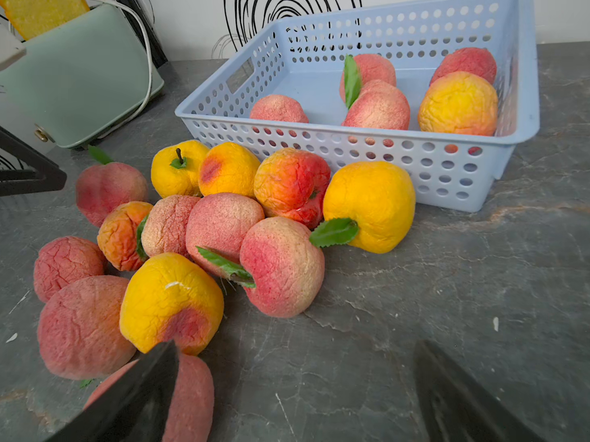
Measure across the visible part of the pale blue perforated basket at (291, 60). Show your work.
Physical size: about 33.0 cm
Edge pixels: (195, 138), (538, 94)
Size in the image = sqrt((538 - 195)^2 + (138 - 94)^2) = 346 px
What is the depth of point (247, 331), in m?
0.22
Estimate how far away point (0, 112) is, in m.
0.55
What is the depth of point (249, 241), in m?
0.19
